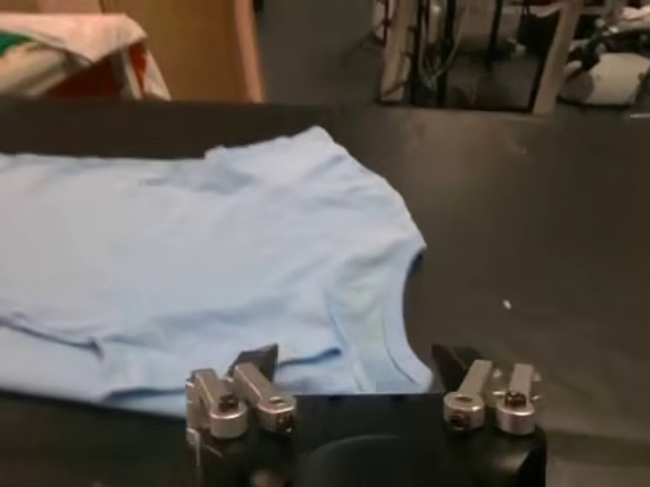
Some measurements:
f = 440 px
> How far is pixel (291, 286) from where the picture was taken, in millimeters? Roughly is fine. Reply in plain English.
That's 361 millimetres.
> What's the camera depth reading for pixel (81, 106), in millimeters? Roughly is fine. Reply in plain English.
Approximately 715 millimetres.
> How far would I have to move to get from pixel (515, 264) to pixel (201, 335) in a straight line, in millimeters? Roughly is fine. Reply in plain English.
I get 280 millimetres.
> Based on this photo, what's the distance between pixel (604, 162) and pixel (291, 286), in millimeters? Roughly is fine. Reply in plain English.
approx 423 millimetres
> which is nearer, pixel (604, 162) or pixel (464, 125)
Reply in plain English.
Pixel (604, 162) is nearer.
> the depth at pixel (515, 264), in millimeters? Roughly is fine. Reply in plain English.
393 millimetres, roughly.
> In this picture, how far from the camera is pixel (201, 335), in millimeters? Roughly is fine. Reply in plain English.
Depth: 334 millimetres.
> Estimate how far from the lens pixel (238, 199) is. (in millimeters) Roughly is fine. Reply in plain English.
The camera is 476 millimetres from pixel (238, 199).
